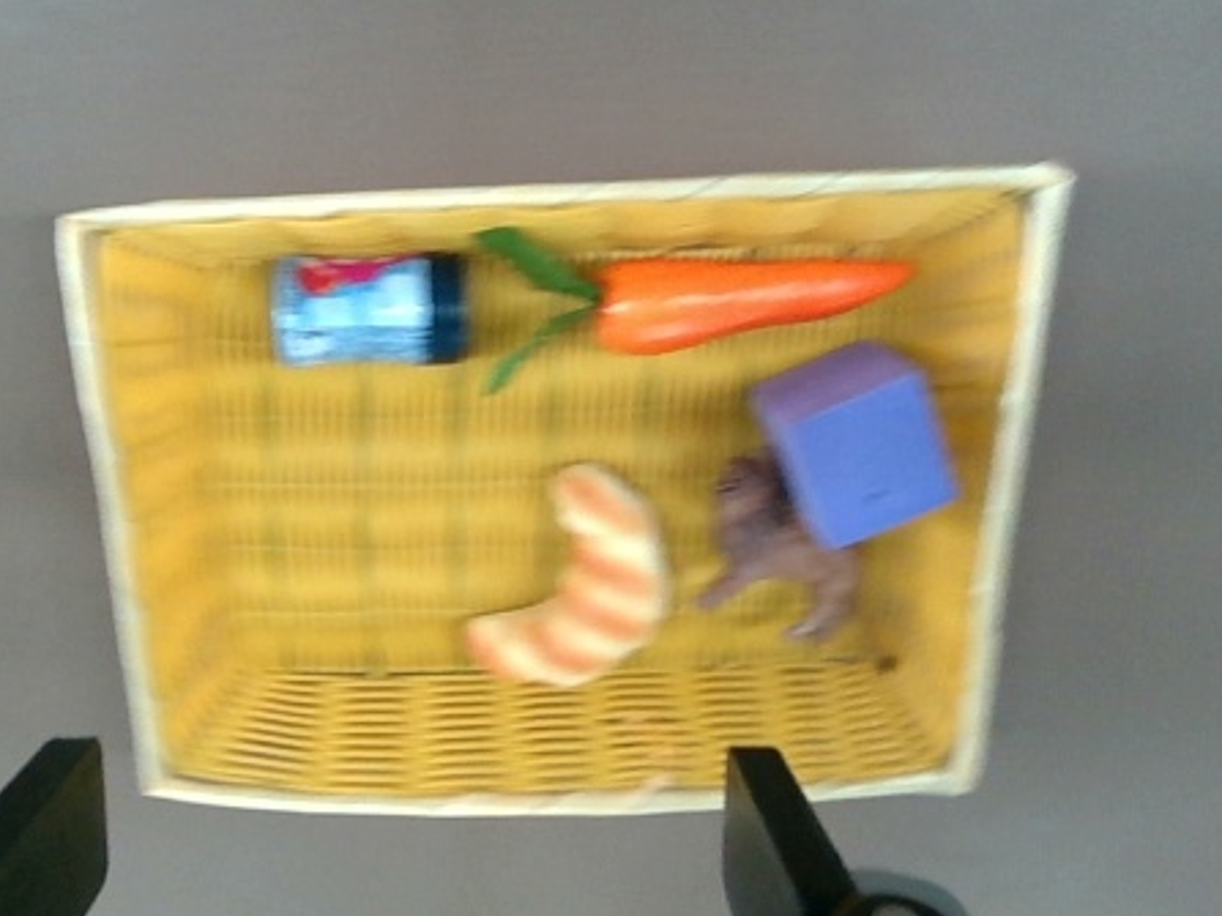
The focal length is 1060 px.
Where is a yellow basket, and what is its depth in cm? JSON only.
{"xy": [310, 523], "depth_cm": 51.3}
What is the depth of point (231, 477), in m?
0.51
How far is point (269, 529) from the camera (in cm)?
51.5
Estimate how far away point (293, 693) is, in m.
0.54
